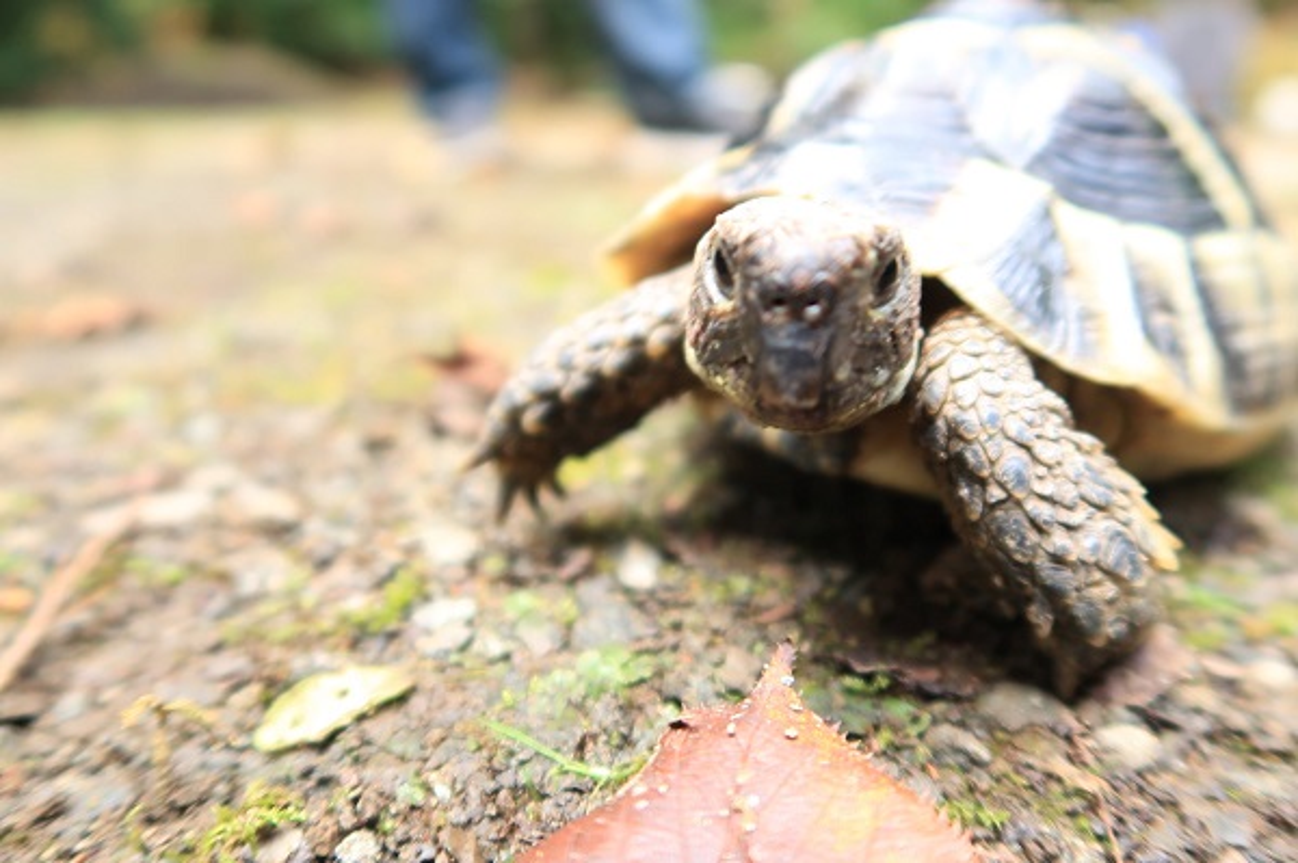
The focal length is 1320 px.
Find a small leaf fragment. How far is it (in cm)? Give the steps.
Position in the image: (327, 704)
Edges: (254, 736), (407, 671)
Size in the image = √((407 - 254)² + (736 - 671)²) = 166 px
True size ≈ 2.0 cm
Distance = focal length × true size / size in the image = 1320 × 2.0 / 166 = 15.9 cm
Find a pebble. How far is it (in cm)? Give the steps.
Position in the image: (1024, 708)
Edges: (978, 699), (1076, 719)
Size in the image = √((1076 - 978)² + (719 - 699)²) = 100 px
True size ≈ 1.2 cm
Distance = focal length × true size / size in the image = 1320 × 1.2 / 100 = 15.8 cm
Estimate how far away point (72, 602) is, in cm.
18.5
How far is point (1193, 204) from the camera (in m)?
0.198
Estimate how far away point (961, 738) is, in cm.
15.3
